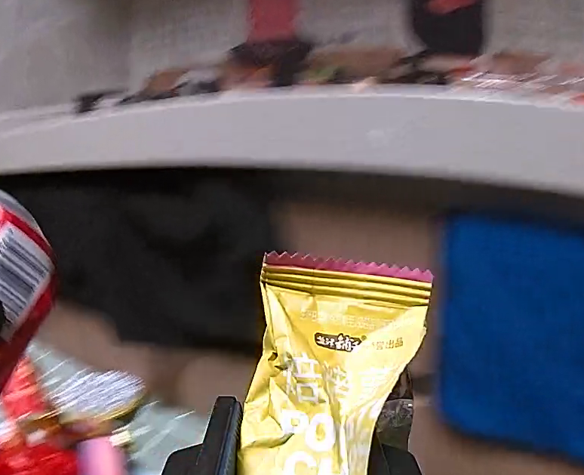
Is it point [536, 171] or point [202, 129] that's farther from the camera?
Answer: point [202, 129]
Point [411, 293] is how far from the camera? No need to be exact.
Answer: 11 cm
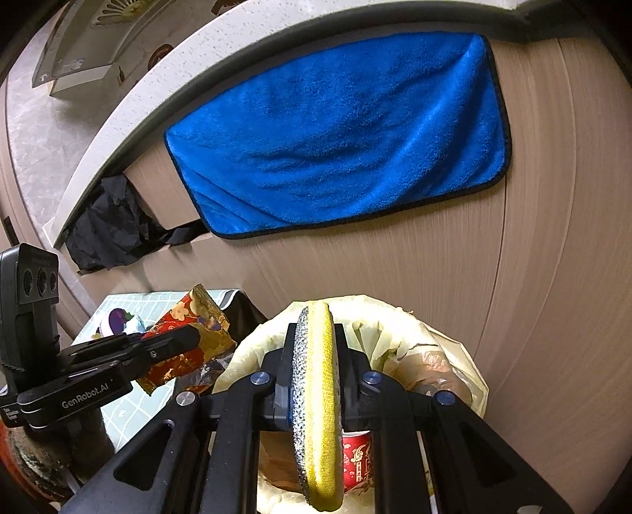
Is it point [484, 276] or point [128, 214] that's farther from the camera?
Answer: point [128, 214]
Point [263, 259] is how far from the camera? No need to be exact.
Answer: 32 cm
